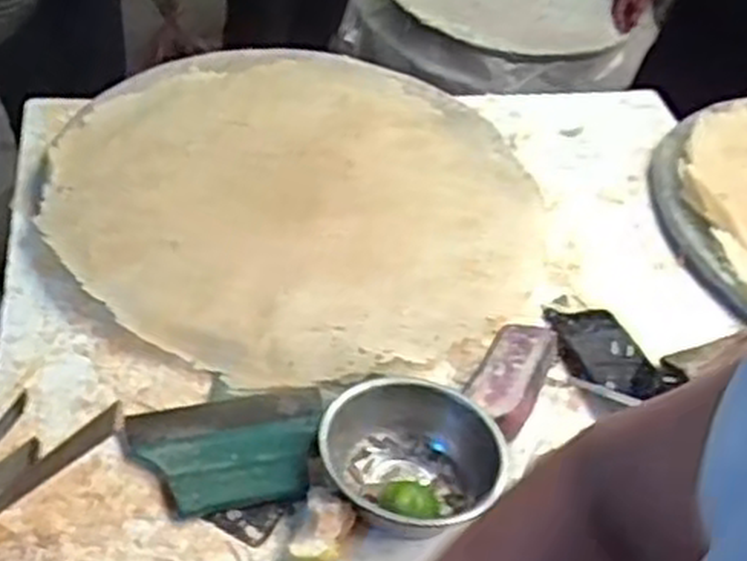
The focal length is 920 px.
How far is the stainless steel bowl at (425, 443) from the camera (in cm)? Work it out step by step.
Edge pixels: (319, 457), (508, 457)
True span ~ 17.6 cm
Apparent span = 508 - 319 = 189 px
Distance = focal length * true span / apparent span = 920 * 17.6 / 189 = 85.7 cm
